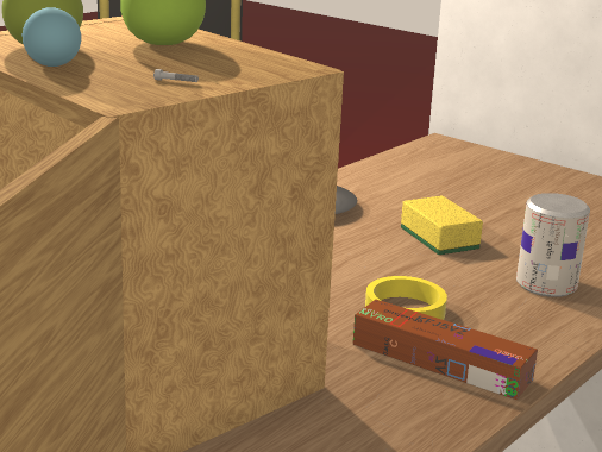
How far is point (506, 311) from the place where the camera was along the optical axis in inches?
48.22

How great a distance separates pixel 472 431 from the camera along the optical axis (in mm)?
987

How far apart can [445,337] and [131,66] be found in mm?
430

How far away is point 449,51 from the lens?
1809mm

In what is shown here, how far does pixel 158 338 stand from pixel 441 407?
0.313 m

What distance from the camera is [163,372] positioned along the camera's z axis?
88.4 cm

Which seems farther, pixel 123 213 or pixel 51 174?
pixel 123 213

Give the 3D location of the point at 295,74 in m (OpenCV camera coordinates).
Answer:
(-0.005, -0.134, 0.907)

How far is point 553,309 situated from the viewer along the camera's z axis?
1234 mm

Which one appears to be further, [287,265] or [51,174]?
[287,265]

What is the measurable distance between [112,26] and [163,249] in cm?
32.9

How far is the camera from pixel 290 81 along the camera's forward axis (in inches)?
34.70

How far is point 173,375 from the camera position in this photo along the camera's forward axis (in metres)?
0.893

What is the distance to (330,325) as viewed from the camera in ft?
3.840

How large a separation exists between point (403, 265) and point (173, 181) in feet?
1.851

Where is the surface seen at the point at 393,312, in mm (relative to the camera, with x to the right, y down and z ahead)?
(100, 94, 1125)

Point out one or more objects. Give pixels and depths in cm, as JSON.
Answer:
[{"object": "sponge", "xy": [441, 225], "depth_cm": 135.5}, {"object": "can", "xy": [552, 244], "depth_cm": 123.6}, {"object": "box", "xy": [446, 347], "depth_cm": 106.7}, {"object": "ball", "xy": [51, 37], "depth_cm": 86.7}]
